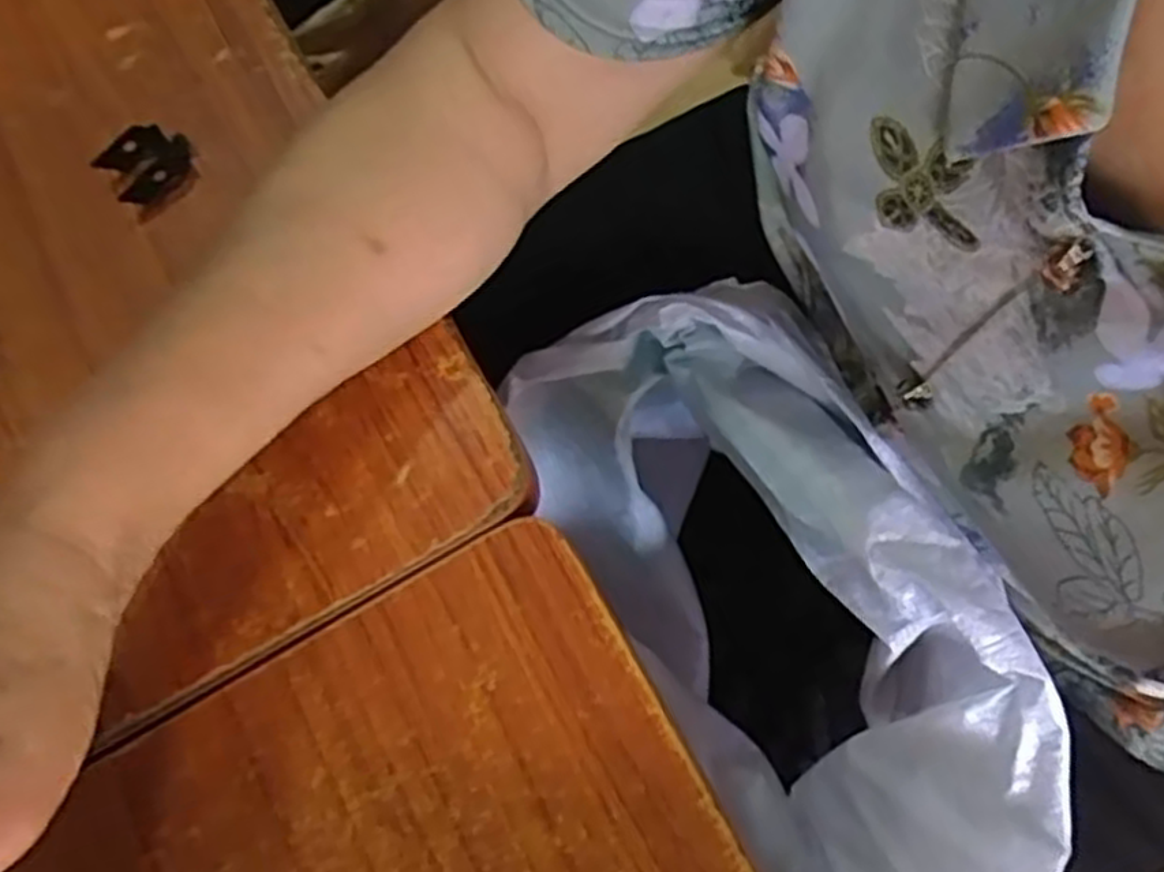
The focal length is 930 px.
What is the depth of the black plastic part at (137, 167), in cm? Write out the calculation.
Edges: (116, 195), (186, 137)
True size ≈ 3.6 cm
Size in the image = √((186 − 116)² + (195 − 137)²) = 91 px
Distance = focal length × true size / size in the image = 930 × 3.6 / 91 = 36.8 cm
